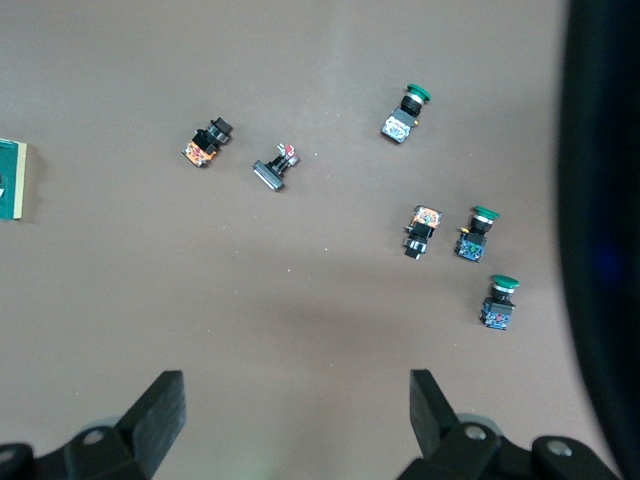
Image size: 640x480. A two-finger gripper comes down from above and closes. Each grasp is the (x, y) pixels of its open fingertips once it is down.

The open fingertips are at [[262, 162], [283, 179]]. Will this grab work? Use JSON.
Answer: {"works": false, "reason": "too_narrow"}

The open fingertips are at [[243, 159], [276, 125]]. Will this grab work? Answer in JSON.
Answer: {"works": false, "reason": "misses"}

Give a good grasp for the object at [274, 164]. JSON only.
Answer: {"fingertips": [[270, 194], [289, 138]]}

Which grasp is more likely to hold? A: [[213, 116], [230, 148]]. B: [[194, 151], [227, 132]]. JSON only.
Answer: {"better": "A", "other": "too_narrow"}

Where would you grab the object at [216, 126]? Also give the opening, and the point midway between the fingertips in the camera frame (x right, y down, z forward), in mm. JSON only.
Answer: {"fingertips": [[190, 130], [232, 154]], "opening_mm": 74, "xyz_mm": [-168, -150, 584]}

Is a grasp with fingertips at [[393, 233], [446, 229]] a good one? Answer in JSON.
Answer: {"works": true}

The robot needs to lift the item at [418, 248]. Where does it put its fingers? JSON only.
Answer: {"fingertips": [[401, 225], [434, 237]]}

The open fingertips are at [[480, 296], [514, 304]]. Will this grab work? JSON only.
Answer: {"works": true}

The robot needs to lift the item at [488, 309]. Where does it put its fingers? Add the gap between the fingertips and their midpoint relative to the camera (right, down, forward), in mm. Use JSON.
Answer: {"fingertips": [[467, 313], [514, 328]], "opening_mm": 78, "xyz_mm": [264, 124, 604]}

